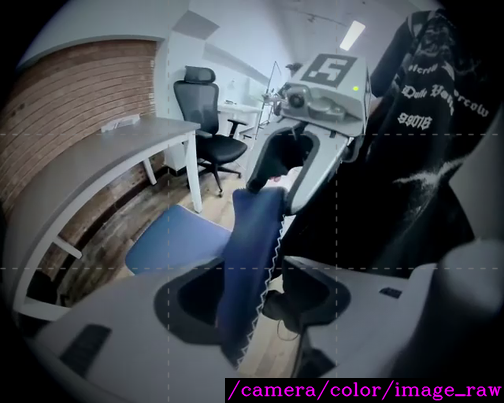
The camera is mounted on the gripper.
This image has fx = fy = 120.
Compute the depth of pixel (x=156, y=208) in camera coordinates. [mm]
Close to 939 millimeters.
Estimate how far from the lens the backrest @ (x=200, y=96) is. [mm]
The backrest @ (x=200, y=96) sits about 831 millimeters away.
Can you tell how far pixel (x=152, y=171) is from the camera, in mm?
About 1074 millimeters from the camera.
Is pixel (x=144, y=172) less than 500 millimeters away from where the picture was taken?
No
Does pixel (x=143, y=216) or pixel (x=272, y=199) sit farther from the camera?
It's pixel (x=143, y=216).
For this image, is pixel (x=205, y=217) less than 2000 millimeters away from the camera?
Yes
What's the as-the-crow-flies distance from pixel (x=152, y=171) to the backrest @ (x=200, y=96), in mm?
Somewhere around 927 millimeters.
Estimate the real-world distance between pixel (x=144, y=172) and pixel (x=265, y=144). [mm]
Straight line: 1445 millimeters.
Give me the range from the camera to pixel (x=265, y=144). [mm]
Approximately 131 millimeters.
